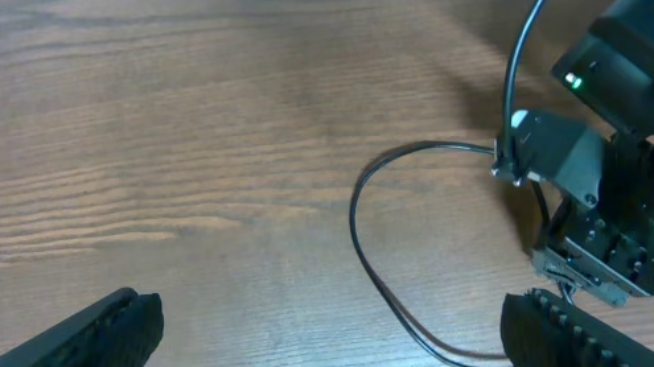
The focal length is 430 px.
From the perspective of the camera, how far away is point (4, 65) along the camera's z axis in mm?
431

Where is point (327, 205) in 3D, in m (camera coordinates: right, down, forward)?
(0.000, 0.020, 0.399)

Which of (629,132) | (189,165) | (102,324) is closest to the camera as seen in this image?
(102,324)

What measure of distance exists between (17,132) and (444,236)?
0.42 metres

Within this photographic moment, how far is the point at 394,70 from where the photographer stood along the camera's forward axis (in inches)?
16.29

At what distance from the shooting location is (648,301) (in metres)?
0.38

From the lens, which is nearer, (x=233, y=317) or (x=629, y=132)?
(x=629, y=132)

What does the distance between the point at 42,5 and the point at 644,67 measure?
20.61 inches

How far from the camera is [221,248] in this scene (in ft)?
1.30

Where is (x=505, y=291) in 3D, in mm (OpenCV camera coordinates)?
(159, 95, 383)

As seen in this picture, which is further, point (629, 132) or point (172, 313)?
point (172, 313)

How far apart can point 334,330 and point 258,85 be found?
0.787ft

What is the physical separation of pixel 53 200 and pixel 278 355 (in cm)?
25.7

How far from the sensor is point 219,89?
41.8 cm

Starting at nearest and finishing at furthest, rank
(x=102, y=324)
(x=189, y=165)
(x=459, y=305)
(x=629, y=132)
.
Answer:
(x=102, y=324)
(x=629, y=132)
(x=459, y=305)
(x=189, y=165)

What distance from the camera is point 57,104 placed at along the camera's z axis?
16.65 inches

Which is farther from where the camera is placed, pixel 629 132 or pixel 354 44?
pixel 354 44

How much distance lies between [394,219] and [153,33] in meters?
0.30

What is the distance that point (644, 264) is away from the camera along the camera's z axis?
266 millimetres

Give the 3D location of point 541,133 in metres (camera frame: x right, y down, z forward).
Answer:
(0.148, -0.035, 0.293)

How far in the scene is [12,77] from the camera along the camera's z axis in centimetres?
42.9

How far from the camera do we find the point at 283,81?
16.40 inches

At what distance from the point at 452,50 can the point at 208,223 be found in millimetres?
288
